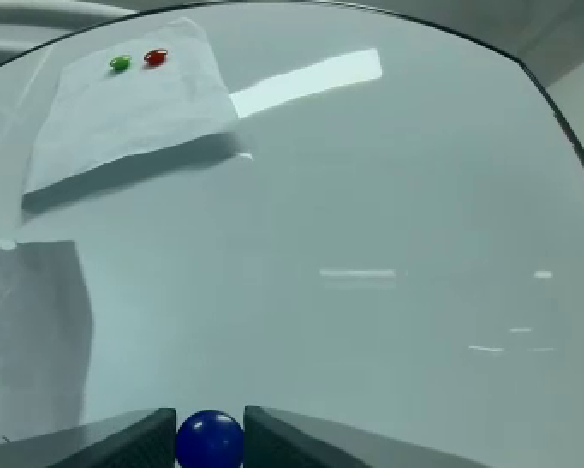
1. The held sheet @ (19, 318) closer than the point at (53, 242)?
Yep
2. I'd like the distance from the camera to the small blue round magnet @ (211, 448). In cm, please.
Close to 7.8 centimetres.
3. Please tell me the depth of the point at (452, 256) as seen from the camera. In cm, please.
Around 16.7 centimetres.
4. distance camera the point at (96, 170)
In cm, please.
Roughly 17.3 centimetres from the viewpoint.
5. Please tell me the depth of the point at (317, 335) as seen from the camera. In cm, please.
Close to 13.1 centimetres.
